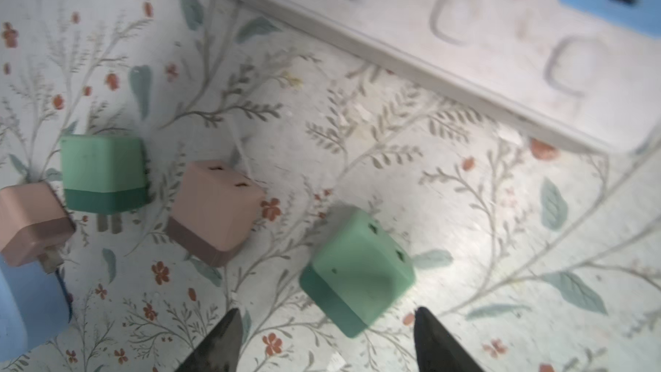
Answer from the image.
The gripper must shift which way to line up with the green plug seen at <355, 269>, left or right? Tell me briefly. Right for the green plug seen at <355, 269>.
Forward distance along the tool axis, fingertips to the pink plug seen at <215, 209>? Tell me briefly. About 5.1 centimeters.
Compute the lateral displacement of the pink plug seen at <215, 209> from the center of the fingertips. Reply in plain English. For the pink plug seen at <215, 209>: 5.8 centimeters to the left.
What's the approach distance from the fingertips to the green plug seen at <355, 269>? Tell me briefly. About 2.6 centimeters.
